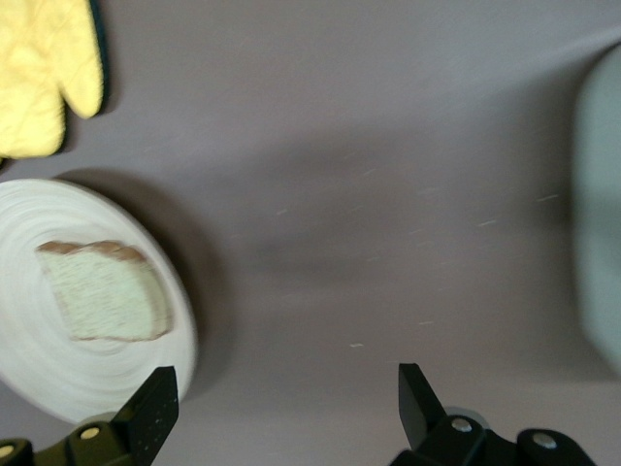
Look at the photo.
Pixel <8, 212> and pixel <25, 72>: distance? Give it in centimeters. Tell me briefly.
Straight-line distance, pixel <8, 212> to pixel <25, 72>: 14.2 cm.
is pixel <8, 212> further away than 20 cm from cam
yes
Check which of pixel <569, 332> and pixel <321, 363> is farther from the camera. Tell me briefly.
For pixel <569, 332> versus pixel <321, 363>, the deeper object is pixel <321, 363>.
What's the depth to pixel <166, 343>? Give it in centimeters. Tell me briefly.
Relative to the camera, pixel <166, 343> sits at a depth of 40.1 cm.
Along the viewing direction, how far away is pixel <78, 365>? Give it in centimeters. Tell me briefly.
Measured from the camera, pixel <78, 365> is 45.5 cm away.
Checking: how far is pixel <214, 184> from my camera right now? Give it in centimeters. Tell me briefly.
The depth of pixel <214, 184> is 36.3 cm.
